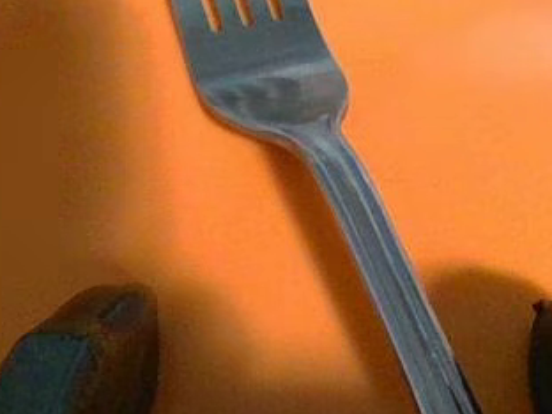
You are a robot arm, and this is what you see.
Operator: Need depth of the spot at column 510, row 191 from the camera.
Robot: Depth: 11.6 centimeters.
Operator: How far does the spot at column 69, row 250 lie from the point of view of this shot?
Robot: Looks like 10.8 centimeters.
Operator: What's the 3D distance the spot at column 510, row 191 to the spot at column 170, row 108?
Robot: Looks like 5.7 centimeters.
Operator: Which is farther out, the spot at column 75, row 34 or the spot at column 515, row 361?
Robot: The spot at column 75, row 34 is further.
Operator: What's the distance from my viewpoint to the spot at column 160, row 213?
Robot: That's 11.1 centimeters.
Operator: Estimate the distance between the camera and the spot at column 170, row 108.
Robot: 11.8 centimeters from the camera.
